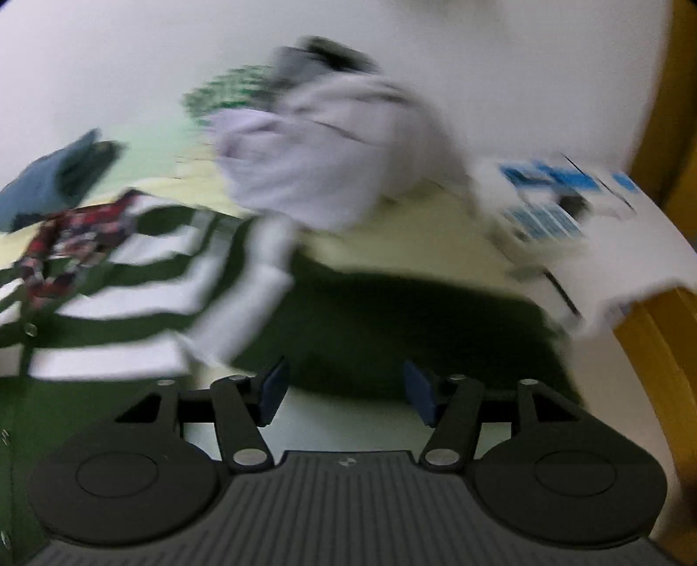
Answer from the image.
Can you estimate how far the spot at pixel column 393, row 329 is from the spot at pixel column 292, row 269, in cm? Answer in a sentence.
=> Measured in 3D, the distance from the spot at pixel column 292, row 269 to the spot at pixel column 393, row 329 is 7.8 cm.
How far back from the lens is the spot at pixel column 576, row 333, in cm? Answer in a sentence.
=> The estimated depth of the spot at pixel column 576, row 333 from the camera is 31.4 cm.
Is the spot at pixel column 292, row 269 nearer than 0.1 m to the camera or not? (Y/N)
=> N
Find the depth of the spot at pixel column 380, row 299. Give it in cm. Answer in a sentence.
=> From the viewpoint of this photo, the spot at pixel column 380, row 299 is 19.1 cm away.
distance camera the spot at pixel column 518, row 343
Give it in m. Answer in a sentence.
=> Seen from the camera, the spot at pixel column 518, row 343 lies at a depth of 0.173 m.
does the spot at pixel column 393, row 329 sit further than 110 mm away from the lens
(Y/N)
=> Y
